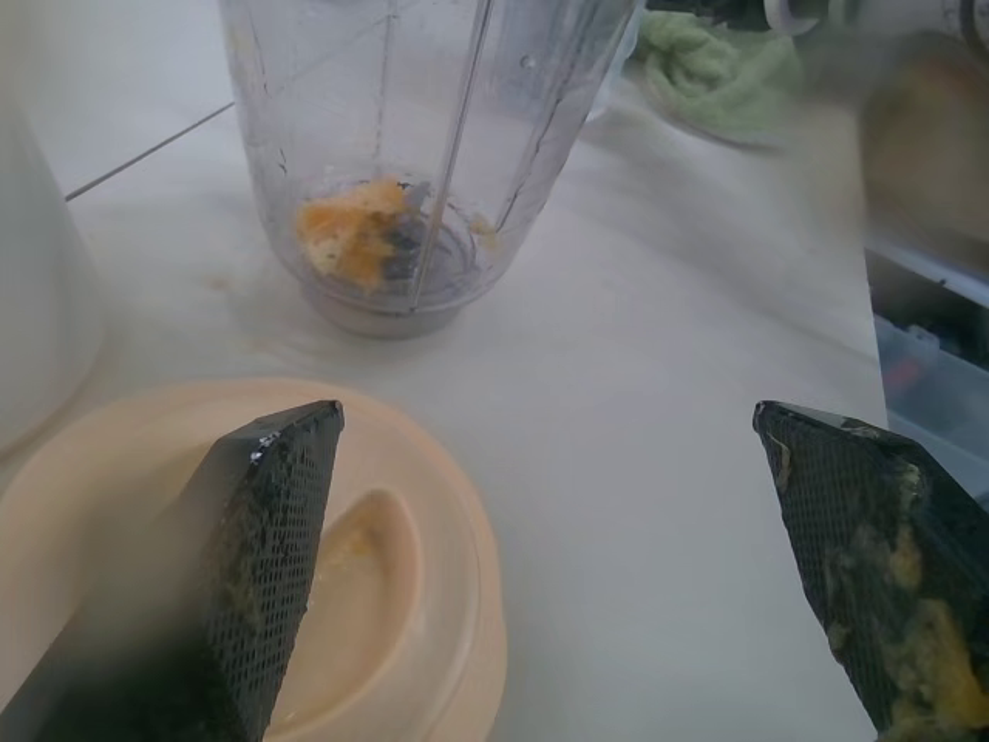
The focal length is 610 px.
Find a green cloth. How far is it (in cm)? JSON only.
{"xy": [722, 78], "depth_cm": 45.7}
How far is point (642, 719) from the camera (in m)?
0.167
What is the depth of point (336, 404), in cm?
10.0
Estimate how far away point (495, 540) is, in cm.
17.5
